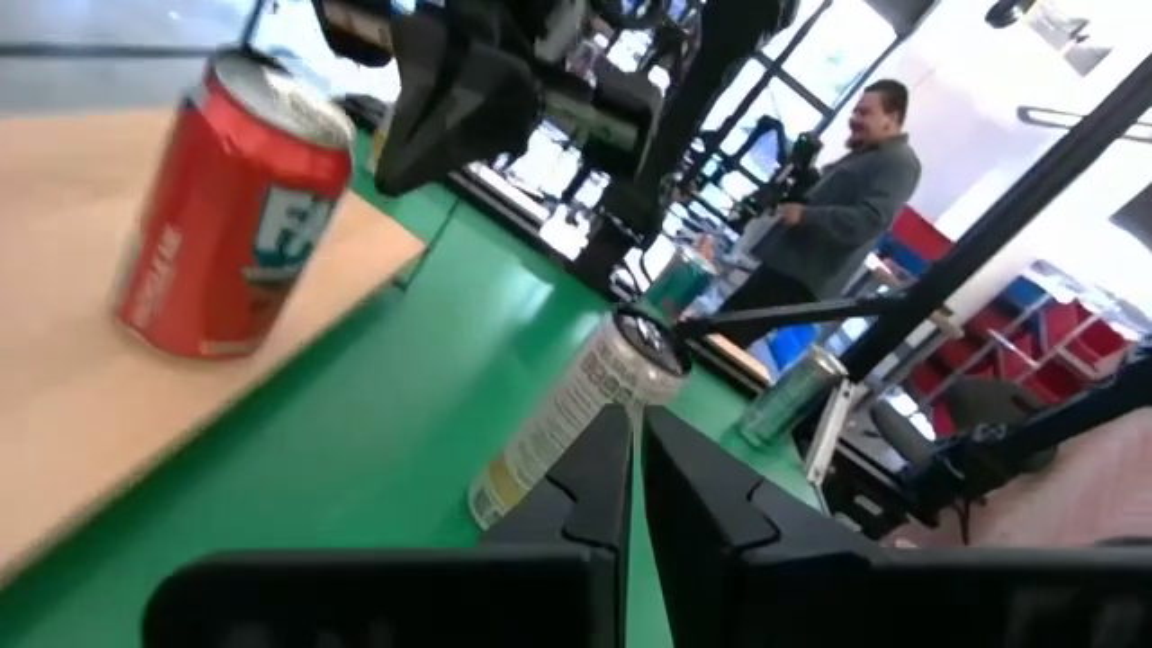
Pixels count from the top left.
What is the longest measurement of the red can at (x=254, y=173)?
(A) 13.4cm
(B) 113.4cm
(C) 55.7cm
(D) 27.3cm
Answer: (A)
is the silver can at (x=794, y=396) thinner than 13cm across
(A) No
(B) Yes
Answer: (B)
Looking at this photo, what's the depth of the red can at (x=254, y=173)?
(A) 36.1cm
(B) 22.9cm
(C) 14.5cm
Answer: (B)
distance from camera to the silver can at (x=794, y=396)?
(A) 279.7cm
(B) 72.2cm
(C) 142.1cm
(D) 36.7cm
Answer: (B)
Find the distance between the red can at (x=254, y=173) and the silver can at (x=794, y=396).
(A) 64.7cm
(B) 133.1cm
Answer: (A)
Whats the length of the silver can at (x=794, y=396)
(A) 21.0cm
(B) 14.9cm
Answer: (B)
